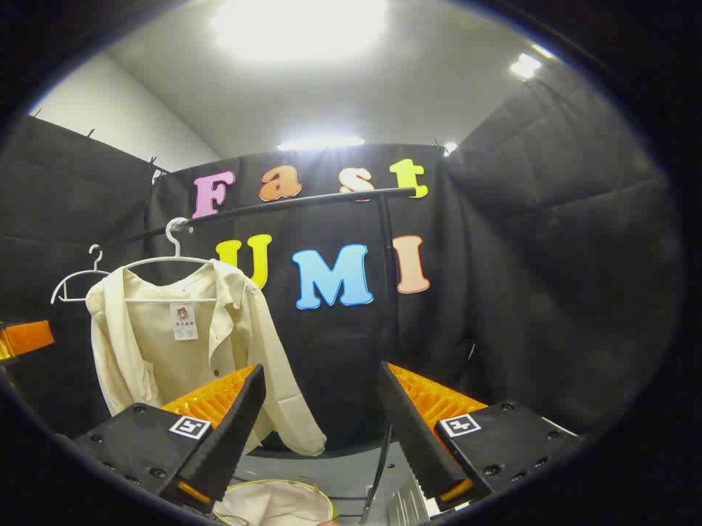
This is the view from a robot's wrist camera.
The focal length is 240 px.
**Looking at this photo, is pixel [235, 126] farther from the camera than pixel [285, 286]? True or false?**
True

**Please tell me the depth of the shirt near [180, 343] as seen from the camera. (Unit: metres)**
0.363 m

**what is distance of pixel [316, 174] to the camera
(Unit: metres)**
1.124 m

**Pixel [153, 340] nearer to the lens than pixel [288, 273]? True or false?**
True

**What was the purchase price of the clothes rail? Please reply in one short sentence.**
The price of the clothes rail cannot be determined from this photo.

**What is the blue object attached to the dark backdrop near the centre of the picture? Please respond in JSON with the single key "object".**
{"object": "letter M"}

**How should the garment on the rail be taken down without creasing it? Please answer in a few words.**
Lift it by the hanger's hook.

